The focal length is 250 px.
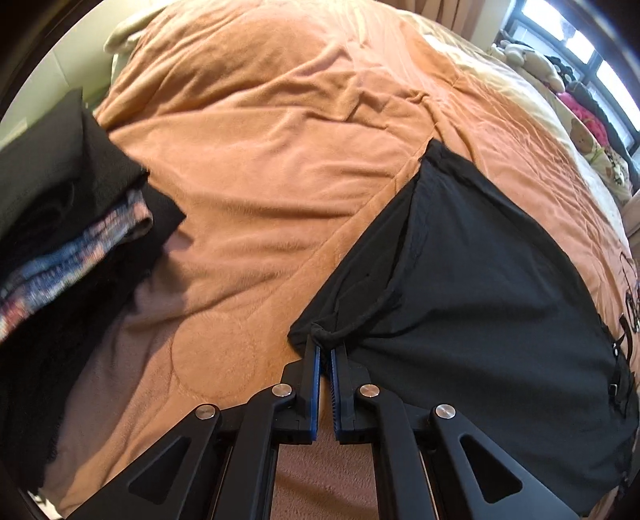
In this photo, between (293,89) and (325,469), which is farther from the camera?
(293,89)

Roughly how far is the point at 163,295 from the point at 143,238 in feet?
0.129

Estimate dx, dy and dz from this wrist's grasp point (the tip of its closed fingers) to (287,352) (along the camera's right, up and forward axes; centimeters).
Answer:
(-1.9, -0.7, 0.3)

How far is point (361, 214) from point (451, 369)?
0.413ft

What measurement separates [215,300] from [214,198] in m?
0.073

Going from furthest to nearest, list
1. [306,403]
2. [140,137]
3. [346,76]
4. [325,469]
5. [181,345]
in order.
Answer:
[346,76], [140,137], [181,345], [325,469], [306,403]

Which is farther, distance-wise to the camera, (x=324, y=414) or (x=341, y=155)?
(x=341, y=155)

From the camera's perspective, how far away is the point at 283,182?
18.4 centimetres

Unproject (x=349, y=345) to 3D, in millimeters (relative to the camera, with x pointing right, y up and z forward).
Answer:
(14, -36, 126)

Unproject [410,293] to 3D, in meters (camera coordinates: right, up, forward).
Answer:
(0.055, -0.010, 0.145)

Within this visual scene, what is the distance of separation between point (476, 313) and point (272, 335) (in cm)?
13.5

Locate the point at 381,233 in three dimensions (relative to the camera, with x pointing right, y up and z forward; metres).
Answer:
(0.041, 0.030, 0.163)

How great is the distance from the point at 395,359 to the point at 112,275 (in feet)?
0.519

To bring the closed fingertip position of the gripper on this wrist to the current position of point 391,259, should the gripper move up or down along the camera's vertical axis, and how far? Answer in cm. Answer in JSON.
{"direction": "up", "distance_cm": 4.7}

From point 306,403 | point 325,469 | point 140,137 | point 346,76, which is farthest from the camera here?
point 346,76

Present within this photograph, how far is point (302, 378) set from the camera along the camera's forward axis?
3.26 inches

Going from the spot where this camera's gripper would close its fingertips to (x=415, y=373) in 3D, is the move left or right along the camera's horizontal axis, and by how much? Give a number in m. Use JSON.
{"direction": "right", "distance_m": 0.053}

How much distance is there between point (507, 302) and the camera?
0.488 feet

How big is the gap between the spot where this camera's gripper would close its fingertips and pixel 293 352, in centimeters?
1.7

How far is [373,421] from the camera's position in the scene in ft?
0.205

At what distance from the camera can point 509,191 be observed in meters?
0.216

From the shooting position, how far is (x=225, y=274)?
0.467ft

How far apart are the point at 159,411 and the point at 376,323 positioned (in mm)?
139

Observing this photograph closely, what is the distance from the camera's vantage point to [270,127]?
205 mm

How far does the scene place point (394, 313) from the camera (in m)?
0.139

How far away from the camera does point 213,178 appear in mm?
178
